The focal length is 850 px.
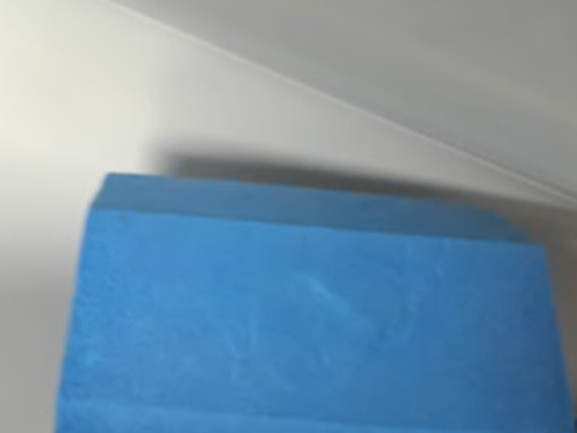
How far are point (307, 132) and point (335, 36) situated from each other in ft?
0.05

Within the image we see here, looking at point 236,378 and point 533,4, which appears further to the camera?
point 533,4

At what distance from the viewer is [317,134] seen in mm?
124

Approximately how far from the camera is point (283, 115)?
0.404 feet

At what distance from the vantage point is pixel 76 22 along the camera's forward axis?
0.12 m

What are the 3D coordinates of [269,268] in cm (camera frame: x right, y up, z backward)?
(-0.2, -0.5, -9.1)

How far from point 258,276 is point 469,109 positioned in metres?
0.05

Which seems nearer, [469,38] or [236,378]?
[236,378]

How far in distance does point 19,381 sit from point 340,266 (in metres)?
0.07

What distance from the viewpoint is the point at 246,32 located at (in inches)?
4.69

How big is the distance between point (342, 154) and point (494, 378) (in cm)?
4.7

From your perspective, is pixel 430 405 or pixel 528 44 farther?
pixel 528 44

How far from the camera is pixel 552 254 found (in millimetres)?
131

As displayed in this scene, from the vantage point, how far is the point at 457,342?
3.52 inches

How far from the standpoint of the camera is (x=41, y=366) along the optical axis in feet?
0.43

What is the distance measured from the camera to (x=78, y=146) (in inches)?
4.85

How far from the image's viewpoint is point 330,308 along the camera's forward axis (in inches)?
3.52

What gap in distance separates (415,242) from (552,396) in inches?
0.81

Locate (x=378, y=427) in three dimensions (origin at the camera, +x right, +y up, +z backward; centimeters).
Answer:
(0.9, -2.0, -8.4)

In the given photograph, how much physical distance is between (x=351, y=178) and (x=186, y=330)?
4.8 cm

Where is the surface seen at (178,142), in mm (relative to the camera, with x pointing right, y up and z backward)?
(-16, 11, -124)
